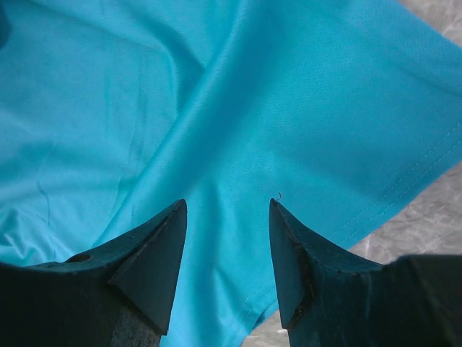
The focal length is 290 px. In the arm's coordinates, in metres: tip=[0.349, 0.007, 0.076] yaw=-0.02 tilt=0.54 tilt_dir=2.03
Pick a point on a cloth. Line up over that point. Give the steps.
Cloth: at (140, 105)
Going straight down, the gripper lands at: (253, 164)
Offset right in the picture: about -0.086 m
Offset up in the picture: about 0.039 m
Picture right, in the arm's axes = (cos(yaw), sin(yaw)) = (cos(-0.02), sin(-0.02)) = (1.000, -0.020)
Picture up, in the arm's axes = (-sin(yaw), cos(yaw)) = (0.020, 1.000)
Move = offset right * picture right + offset up * picture up = -0.086 * (1.000, -0.020) + 0.039 * (0.020, 1.000) = (-0.085, 0.041) m
New position = tip + move = (0.349, 0.007) + (-0.085, 0.041) = (0.264, 0.048) m
Distance to move = sqrt((-0.085)^2 + 0.041^2) = 0.094 m
Lined up already (within 0.02 m)? 0.094 >= 0.02, so no
